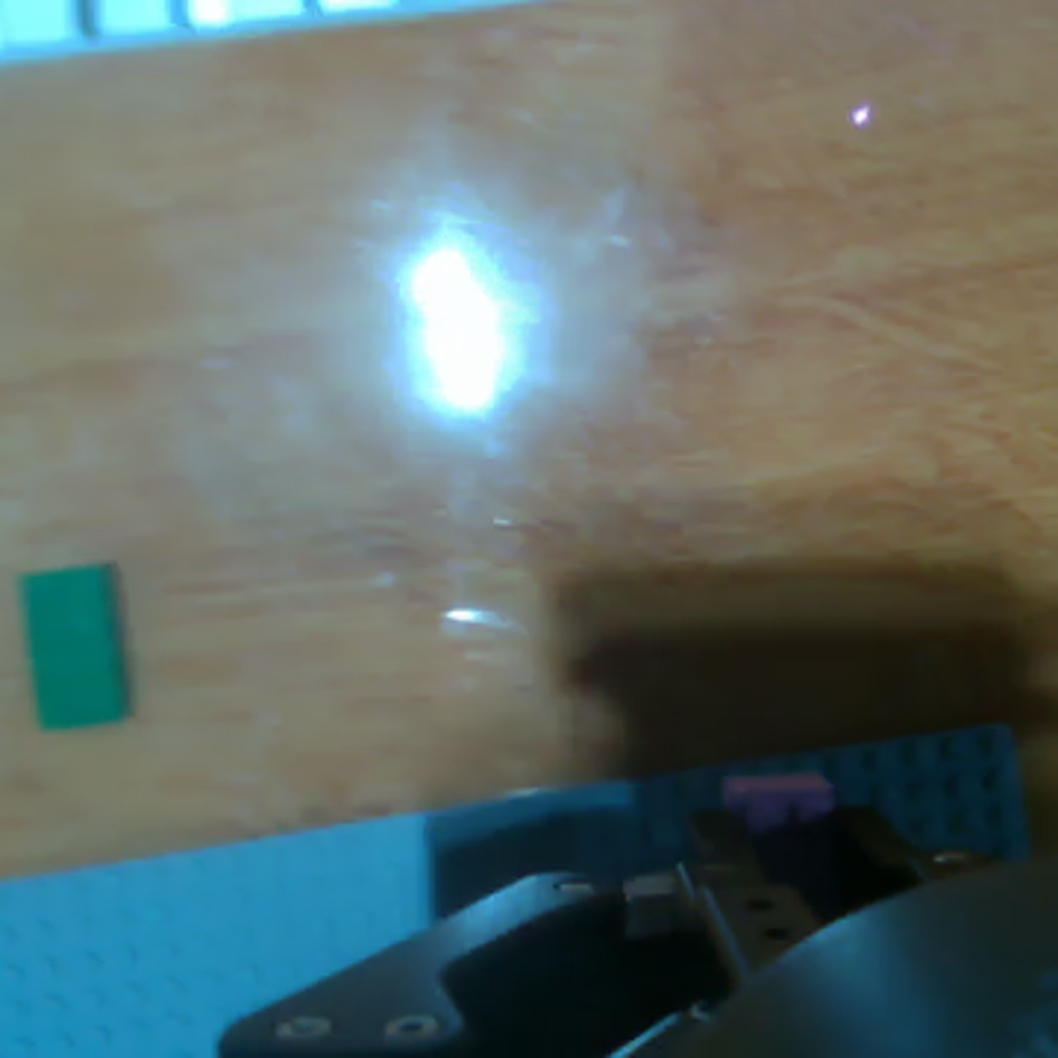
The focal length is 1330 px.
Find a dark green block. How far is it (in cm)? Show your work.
Position in the image: (74, 630)
Opposite edges: (65, 568), (85, 723)
Apparent size = sqrt((85 - 65)**2 + (723 - 568)**2) = 156 px
Real size ~ 3.1 cm
Depth = focal length * real size / apparent size = 1330 * 3.1 / 156 = 26.4 cm
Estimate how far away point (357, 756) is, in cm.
27.6
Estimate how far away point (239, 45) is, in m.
0.269
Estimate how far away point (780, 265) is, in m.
0.275
